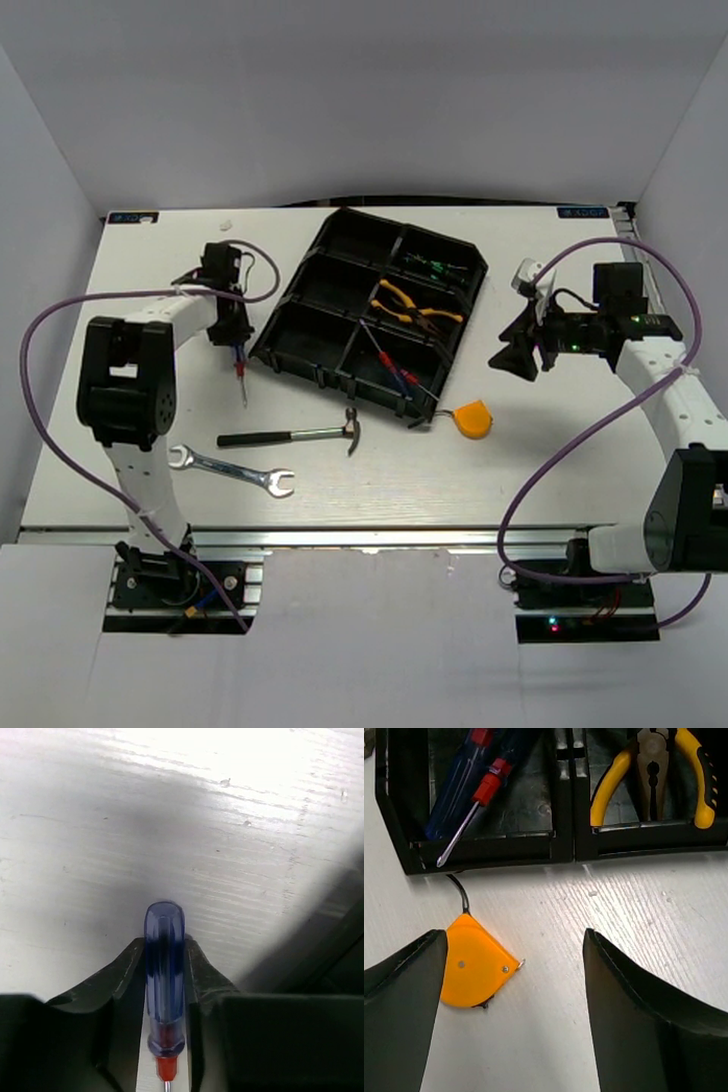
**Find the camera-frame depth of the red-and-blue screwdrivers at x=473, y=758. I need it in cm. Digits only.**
29.1

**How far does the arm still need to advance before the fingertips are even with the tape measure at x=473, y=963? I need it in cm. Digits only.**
6.2

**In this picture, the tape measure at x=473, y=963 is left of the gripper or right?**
left

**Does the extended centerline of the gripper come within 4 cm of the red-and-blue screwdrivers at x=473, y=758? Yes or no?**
No

